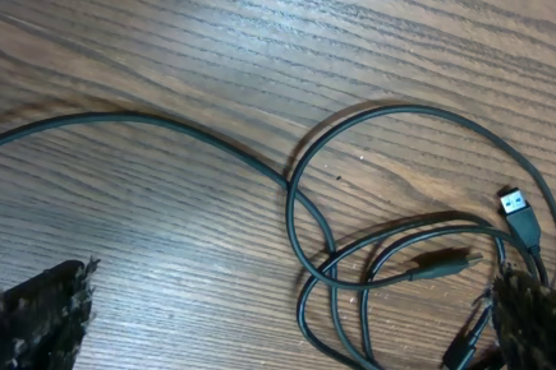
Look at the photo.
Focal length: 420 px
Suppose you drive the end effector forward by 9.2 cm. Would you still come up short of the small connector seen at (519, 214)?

yes

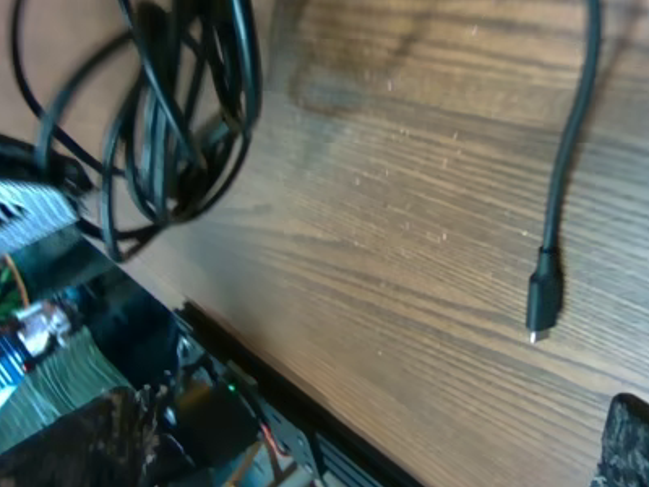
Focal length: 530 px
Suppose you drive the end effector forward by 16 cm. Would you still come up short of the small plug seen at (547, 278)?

no

